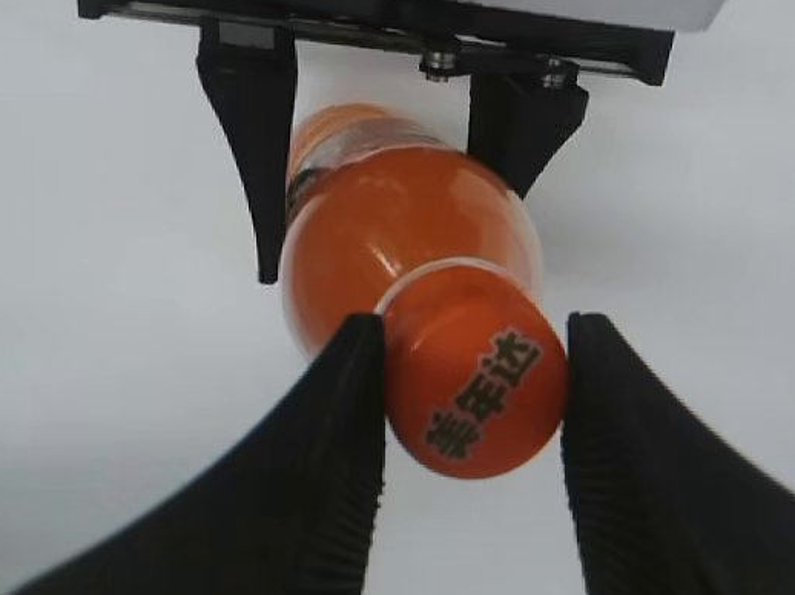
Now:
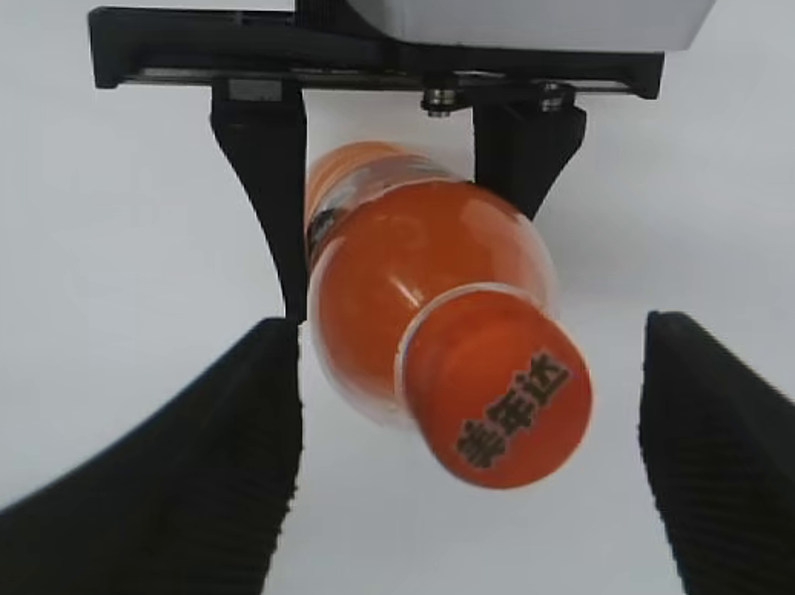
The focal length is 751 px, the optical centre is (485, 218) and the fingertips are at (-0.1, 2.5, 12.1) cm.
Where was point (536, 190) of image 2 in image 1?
[529, 167]
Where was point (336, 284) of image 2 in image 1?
[312, 245]
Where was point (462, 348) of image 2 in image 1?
[436, 325]
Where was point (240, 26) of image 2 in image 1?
out of view
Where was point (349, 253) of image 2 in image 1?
[327, 214]
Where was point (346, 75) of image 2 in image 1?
[342, 30]
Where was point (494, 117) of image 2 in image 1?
[493, 87]
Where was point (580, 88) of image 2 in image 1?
[584, 67]
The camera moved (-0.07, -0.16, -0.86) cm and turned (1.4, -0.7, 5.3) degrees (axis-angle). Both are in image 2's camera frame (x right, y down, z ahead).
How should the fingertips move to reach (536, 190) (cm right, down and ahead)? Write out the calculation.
Same point in image 1: (529, 167)
Lens distortion: small
Corrected for the turn = (529, 167) rotated by (-1.4, 0.7, -5.3) degrees = (534, 181)
Disparity in y = 181 - 190 = -9 px, too small to triangulate
Depth by eye ~ 23.8 cm
Right of the camera = (x - centre x) * depth / focal length = (536 - 485) * 23.8 / 751 = 1.6 cm
Down from the camera = (y - centre y) * depth / focal length = (190 - 218) * 23.8 / 751 = -0.9 cm
From the fingertips = (right, down, depth) - fingertips = (1.6, -0.9, 23.8) - (-0.1, 2.5, 12.1) = (1.7, -3.4, 11.7) cm
If I closed now, would that point be between the fingertips? no
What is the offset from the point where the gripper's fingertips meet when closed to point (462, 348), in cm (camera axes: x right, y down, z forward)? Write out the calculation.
Same point in image 1: (436, 325)
Lens distortion: small
Corrected for the turn = (436, 325) rotated by (-1.4, 0.7, -5.3) degrees = (456, 347)
Disparity in x = 456 - 462 = -6 px, too small to triangulate
Depth by eye ~ 12.4 cm
Right of the camera = (x - centre x) * depth / focal length = (462 - 485) * 12.4 / 751 = -0.4 cm
Down from the camera = (y - centre y) * depth / focal length = (348 - 218) * 12.4 / 751 = 2.1 cm
From the fingertips = (right, down, depth) - fingertips = (-0.4, 2.1, 12.4) - (-0.1, 2.5, 12.1) = (-0.3, -0.4, 0.3) cm
If I closed now, would that point be between the fingertips? yes
